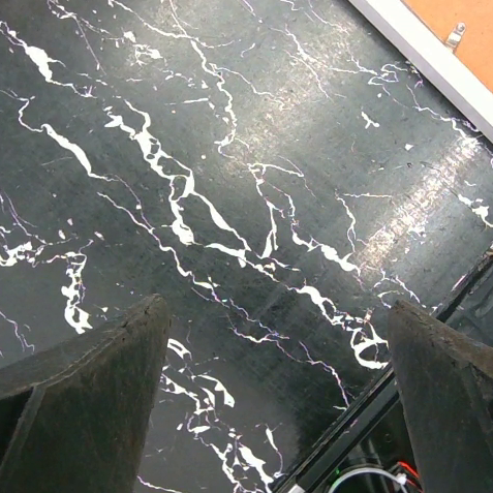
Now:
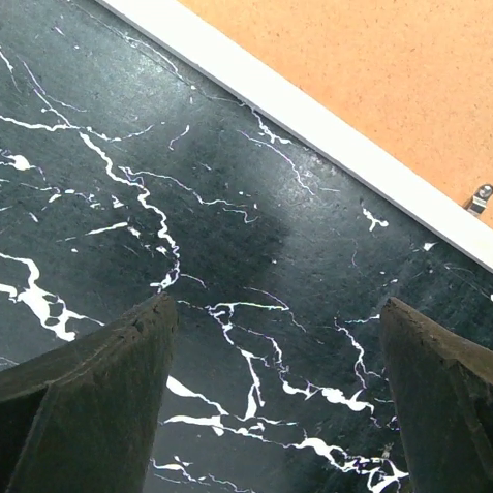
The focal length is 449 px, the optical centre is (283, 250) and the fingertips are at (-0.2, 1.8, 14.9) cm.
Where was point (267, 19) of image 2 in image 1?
out of view
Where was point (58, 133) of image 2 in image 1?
[179, 40]
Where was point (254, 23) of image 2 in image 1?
out of view
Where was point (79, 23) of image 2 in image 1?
out of view
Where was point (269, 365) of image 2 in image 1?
[284, 217]
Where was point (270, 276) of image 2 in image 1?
[293, 148]
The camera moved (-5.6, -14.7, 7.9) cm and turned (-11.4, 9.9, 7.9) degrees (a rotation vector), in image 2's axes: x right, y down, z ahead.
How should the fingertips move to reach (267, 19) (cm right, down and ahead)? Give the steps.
Match in image 1: out of view, so can't triangulate
Depth by eye ≈ 17.6 cm
Right of the camera = (x − centre x) × depth / focal length = (267 − 283) × 17.6 / 449 = -0.6 cm
Down from the camera = (y − centre y) × depth / focal length = (19 − 250) × 17.6 / 449 = -9.1 cm
From the fingertips = (right, down, depth) − fingertips = (-0.6, -9.1, 17.6) − (-0.2, 1.8, 14.9) = (-0.4, -10.9, 2.7) cm
Between the fingers? no
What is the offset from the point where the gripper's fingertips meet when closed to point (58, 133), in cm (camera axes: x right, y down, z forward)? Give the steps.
Match in image 1: (179, 40)
Lens distortion: small
Corrected for the turn = (179, 40) rotated by (11.4, -9.9, -7.9) degrees = (32, -75)
Parallax in y = -75 − 133 = -208 px
Pixels from centre = -75 − 250 = -325 px
Depth = (focal length × move down − pixels from centre × move ahead) / parallax = (449 × (-14.7) − (-325) × 7.9) / (-208) = (-6600.3 − (-2567.5)) / (-208) = -4032.8 / (-208) = 19.4 cm
Right of the camera = (x − centre x) × depth / focal length = (58 − 283) × 19.4 / 449 = -9.7 cm
Down from the camera = (y − centre y) × depth / focal length = (133 − 250) × 19.4 / 449 = -5.1 cm
From the fingertips = (right, down, depth) − fingertips = (-9.7, -5.1, 19.4) − (-0.2, 1.8, 14.9) = (-9.5, -6.9, 4.5) cm
Between the fingers? no
